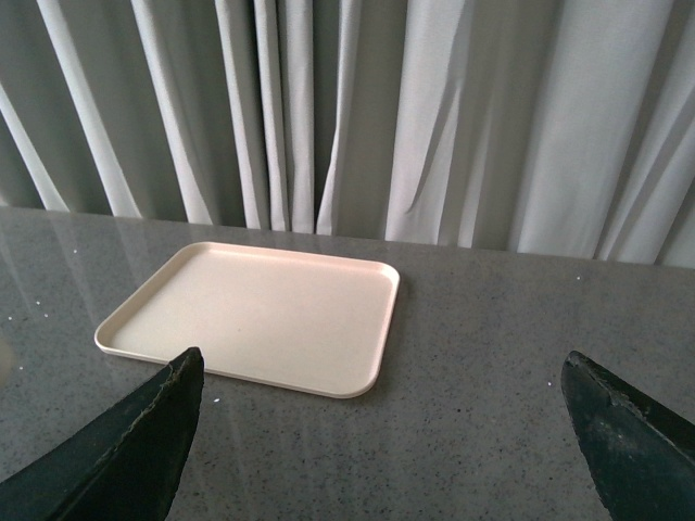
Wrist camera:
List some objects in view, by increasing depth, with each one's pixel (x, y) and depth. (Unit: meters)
- beige plastic tray: [314, 323], 0.481 m
- gray curtain: [567, 128], 0.497 m

